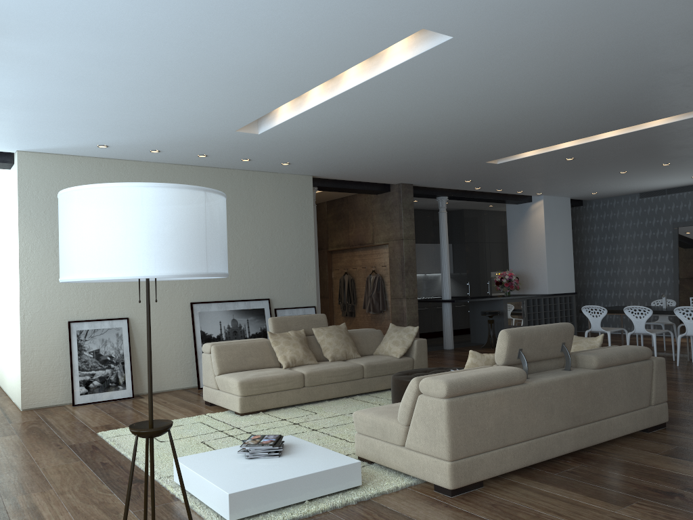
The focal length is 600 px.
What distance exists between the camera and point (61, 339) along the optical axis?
7.12m

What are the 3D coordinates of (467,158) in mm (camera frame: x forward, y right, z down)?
(8377, 1696, -1422)

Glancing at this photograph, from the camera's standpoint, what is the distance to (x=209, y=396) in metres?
6.65

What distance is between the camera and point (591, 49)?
4.52m

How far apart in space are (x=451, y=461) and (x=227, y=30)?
3.09 meters

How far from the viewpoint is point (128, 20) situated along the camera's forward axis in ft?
12.3

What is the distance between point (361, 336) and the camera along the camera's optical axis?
25.1 ft

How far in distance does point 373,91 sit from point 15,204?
4595 millimetres

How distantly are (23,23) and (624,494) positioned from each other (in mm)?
4641

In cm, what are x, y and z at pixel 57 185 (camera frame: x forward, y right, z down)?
(719, -346, -89)

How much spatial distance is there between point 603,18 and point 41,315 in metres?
6.48

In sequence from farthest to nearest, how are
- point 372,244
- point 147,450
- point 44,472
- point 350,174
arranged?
point 372,244, point 350,174, point 44,472, point 147,450

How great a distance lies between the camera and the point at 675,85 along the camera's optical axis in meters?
5.46

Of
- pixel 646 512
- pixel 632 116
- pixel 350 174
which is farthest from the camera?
pixel 350 174

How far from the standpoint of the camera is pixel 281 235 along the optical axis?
890cm

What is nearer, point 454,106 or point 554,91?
point 554,91

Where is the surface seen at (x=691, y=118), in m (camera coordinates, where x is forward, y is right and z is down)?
(6.68, 3.84, -1.57)

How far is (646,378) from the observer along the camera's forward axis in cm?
489

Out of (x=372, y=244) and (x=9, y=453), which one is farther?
(x=372, y=244)

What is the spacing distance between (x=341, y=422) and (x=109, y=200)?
12.6ft

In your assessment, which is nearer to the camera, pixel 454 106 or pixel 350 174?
pixel 454 106

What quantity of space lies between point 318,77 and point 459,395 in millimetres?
2772

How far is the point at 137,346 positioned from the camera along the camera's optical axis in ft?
25.0
